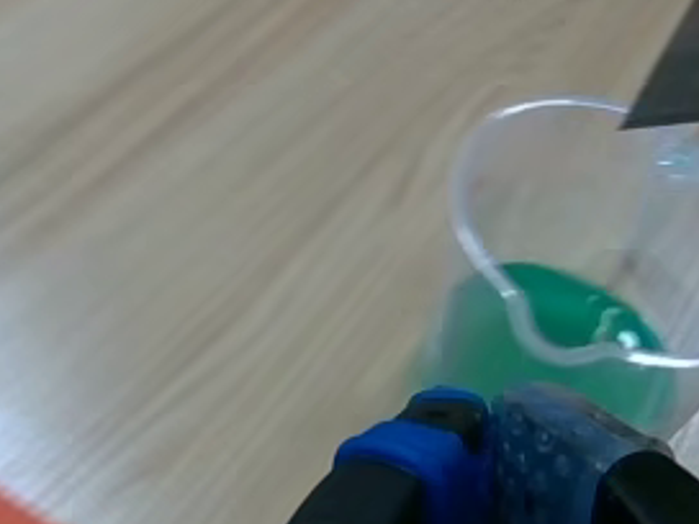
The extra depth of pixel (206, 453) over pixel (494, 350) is 3.9 centimeters.
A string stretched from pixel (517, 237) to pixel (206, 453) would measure 11.5 centimeters.
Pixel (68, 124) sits 36.9 centimeters from the camera.
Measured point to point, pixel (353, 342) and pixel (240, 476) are 6.1 centimeters apart.
